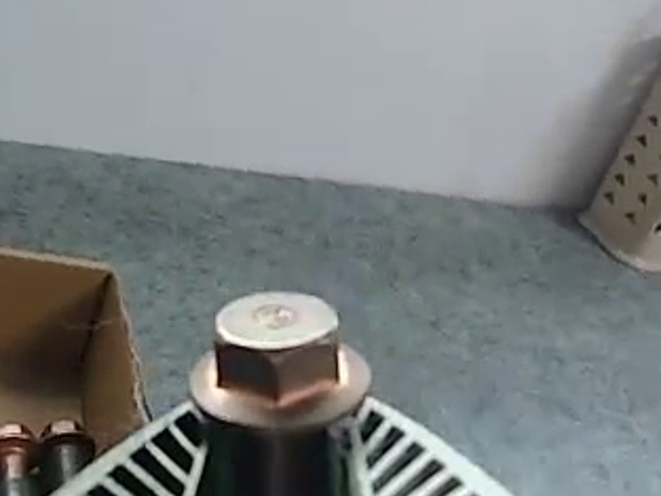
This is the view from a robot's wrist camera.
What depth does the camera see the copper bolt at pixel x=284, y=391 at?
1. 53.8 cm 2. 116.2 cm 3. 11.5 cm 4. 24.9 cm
3.
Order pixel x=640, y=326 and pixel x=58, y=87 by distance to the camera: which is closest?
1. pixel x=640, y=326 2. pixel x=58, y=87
2.
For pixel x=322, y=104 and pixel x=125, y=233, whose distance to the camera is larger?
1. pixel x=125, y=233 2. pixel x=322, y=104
2.
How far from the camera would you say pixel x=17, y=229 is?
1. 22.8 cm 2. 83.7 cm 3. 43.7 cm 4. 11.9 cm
3.
